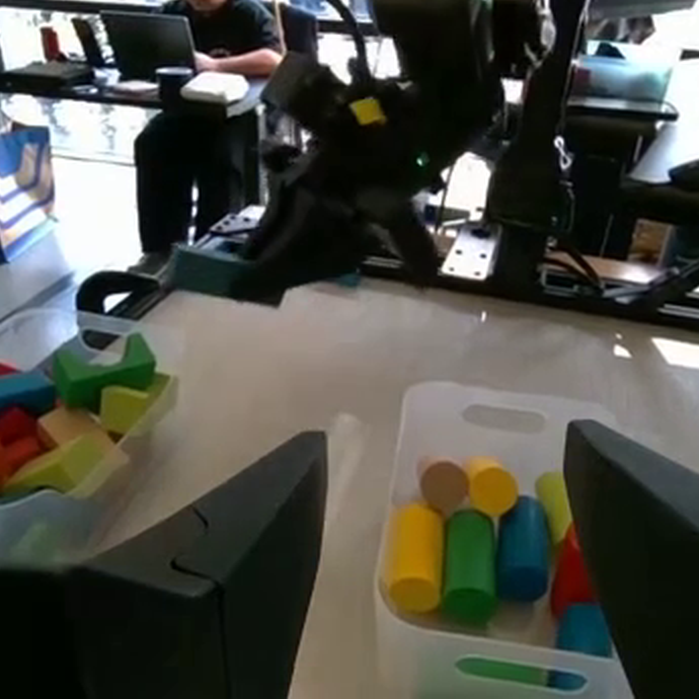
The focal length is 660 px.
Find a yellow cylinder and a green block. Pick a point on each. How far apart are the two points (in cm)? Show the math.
Yellow cylinder: at (412, 558), depth ~ 37.5 cm
Green block: at (84, 377), depth ~ 42.7 cm
Gap across the image ~ 23.3 cm
Depth gap = 42.7 - 37.5 = 5.2 cm
Total distance = sqrt(gap across the image**2 + depth gap**2) = sqrt(23.3**2 + 5.2**2) = 23.9 cm
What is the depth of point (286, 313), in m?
0.690
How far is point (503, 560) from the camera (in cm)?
38.1
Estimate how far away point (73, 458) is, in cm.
40.3
